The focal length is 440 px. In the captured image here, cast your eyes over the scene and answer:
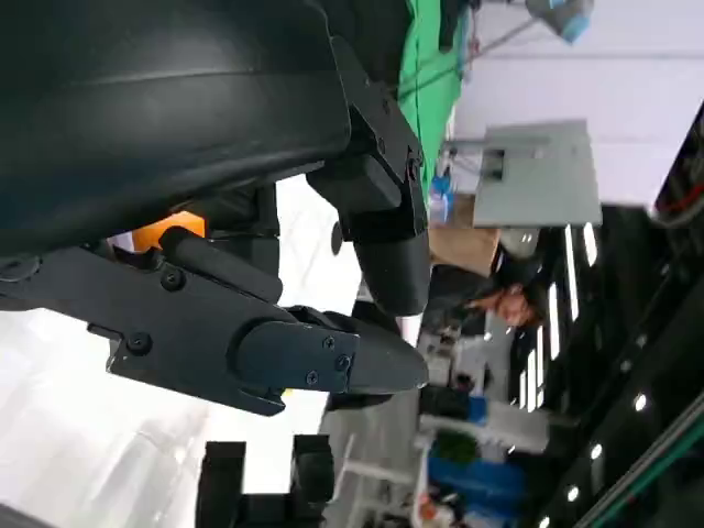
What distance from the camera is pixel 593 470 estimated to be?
13.221 ft

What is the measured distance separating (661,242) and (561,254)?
1.379 meters

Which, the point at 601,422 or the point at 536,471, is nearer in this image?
the point at 601,422

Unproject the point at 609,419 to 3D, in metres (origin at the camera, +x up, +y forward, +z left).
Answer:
(-1.374, 3.810, -2.239)

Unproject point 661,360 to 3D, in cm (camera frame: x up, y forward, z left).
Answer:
(-73.3, 330.8, -234.6)

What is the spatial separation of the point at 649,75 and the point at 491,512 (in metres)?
4.502

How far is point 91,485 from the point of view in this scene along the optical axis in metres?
0.278

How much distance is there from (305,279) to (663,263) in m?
4.084

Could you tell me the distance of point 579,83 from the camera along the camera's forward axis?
6.233 feet

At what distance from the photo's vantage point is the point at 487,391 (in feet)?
17.040

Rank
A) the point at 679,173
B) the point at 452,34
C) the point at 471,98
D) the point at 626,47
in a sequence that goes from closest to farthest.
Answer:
1. the point at 452,34
2. the point at 626,47
3. the point at 471,98
4. the point at 679,173

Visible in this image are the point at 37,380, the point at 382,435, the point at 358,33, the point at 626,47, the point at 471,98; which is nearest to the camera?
the point at 37,380

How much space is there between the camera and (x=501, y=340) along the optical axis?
212.01 inches

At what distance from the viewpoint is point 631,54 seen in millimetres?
1768

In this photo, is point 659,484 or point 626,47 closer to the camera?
point 626,47

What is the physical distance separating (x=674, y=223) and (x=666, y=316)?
75.6cm

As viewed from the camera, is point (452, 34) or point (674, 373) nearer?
point (452, 34)

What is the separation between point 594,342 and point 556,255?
1133 mm

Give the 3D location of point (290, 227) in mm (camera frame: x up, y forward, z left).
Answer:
(50, 565, 87)

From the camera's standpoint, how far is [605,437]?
3889 mm

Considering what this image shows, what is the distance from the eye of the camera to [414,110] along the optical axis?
826 millimetres

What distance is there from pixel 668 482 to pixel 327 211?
3750 millimetres

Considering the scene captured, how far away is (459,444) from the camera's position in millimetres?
4922
